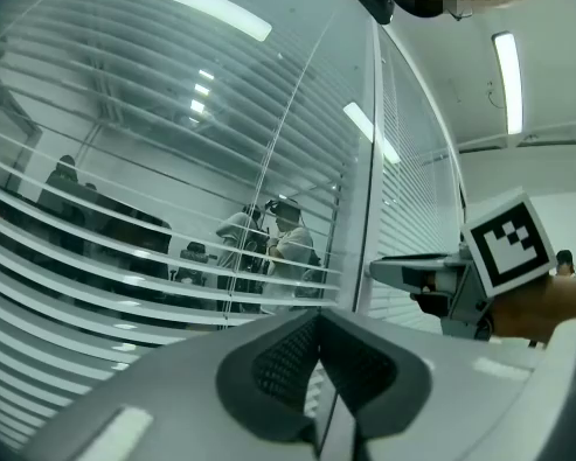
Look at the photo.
From where the camera sits, does the point at column 265, row 335 lie nearer than the point at column 455, row 224?
=> Yes
how far away is the point at column 184, row 286 from the camera in this shot
=> 140 mm or so.
How far is the point at column 206, row 147 from where the picture was taken?
=> The camera is 154 mm from the point at column 206, row 147.
Please tell me the depth of the point at column 199, row 190 as seen from the camera.
=> Estimated at 152 mm.
How far away does the point at column 467, row 188 sit from the point where this was shot?
=> Roughly 1740 mm.
Give an estimate of the distance between the point at column 199, row 190 and the point at column 184, row 286.
=> About 83 mm, straight-line.
Range to the point at column 379, row 123?
=> Close to 282 mm.
